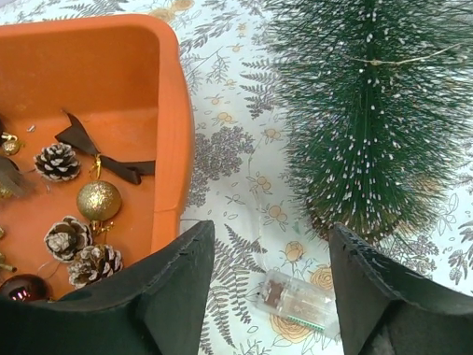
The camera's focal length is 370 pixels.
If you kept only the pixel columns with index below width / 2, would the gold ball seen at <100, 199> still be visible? Yes
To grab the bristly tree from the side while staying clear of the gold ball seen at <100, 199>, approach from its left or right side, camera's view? Right
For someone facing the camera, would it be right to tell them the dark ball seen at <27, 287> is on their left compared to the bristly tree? No
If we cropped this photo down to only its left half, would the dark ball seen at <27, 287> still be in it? Yes
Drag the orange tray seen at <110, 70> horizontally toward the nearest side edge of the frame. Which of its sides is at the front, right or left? Left
